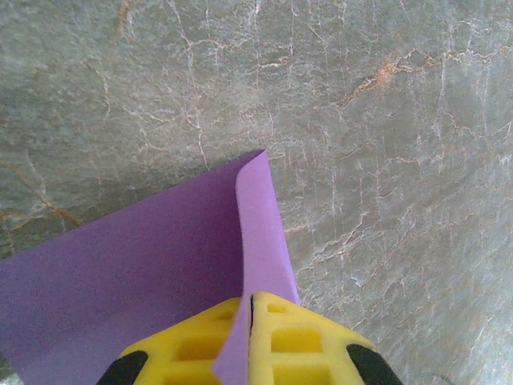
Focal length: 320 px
Prompt: How far in front of the end effector tip, along its axis, is the purple paper sheet at (x=202, y=244)? A rough figure will do.
Response: approx. 20 millimeters

Prompt: Please report the left/right offset of the purple paper sheet at (x=202, y=244) from the gripper. A rough figure will do.
Response: left: 19 millimeters

